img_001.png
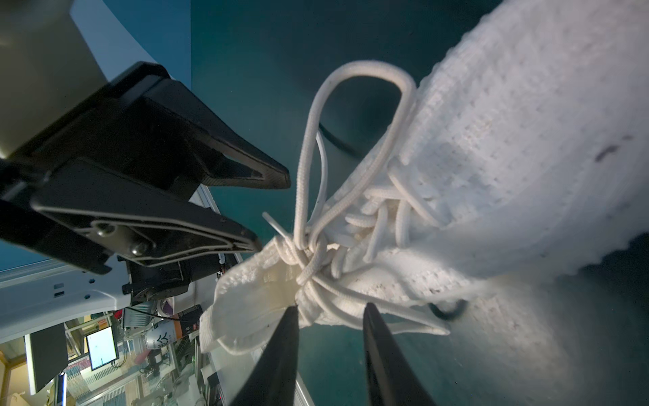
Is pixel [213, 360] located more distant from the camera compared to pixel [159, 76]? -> yes
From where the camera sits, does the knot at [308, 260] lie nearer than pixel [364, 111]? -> yes
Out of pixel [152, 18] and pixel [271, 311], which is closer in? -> pixel [271, 311]
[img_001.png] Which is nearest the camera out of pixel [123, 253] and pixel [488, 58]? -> pixel [488, 58]
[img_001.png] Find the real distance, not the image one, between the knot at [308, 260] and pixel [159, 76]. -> approximately 11.3cm
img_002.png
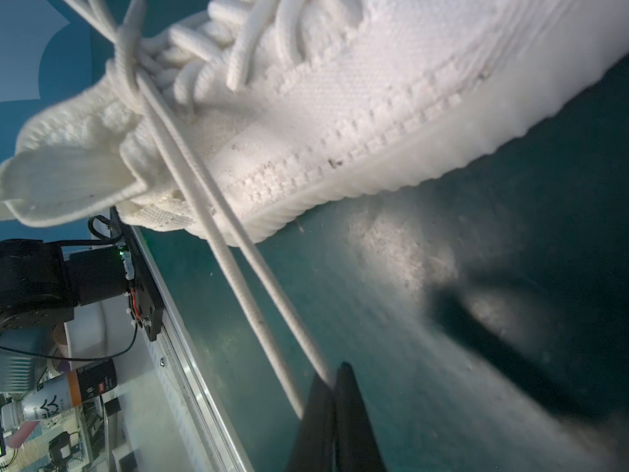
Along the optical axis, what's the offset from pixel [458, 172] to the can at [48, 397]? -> approximately 51.7cm
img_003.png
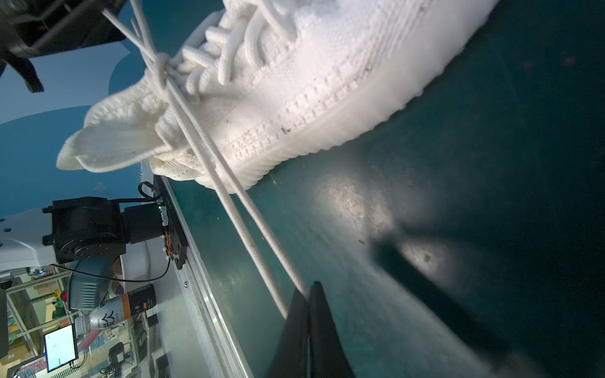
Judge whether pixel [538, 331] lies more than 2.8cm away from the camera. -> yes
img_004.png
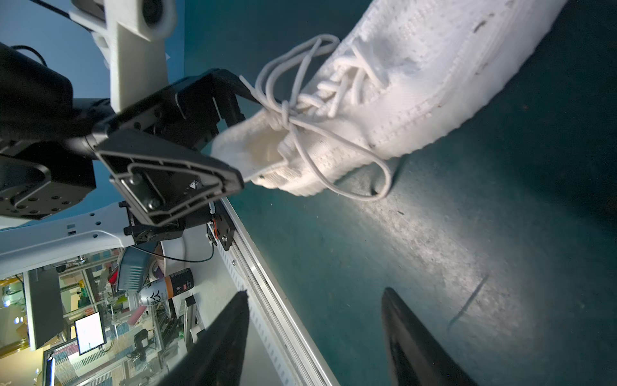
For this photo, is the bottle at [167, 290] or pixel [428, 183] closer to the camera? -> pixel [428, 183]
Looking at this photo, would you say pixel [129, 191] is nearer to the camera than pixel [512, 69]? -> no
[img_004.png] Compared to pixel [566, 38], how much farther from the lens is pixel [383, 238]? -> approximately 8.5cm
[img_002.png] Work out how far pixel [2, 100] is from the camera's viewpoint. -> approximately 47.7cm
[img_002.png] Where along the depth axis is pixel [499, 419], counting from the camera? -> approximately 9.9cm
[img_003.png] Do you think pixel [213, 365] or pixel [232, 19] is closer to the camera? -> pixel [232, 19]
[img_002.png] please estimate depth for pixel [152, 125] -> approximately 9.4cm
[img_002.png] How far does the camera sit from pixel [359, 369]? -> approximately 14.2cm
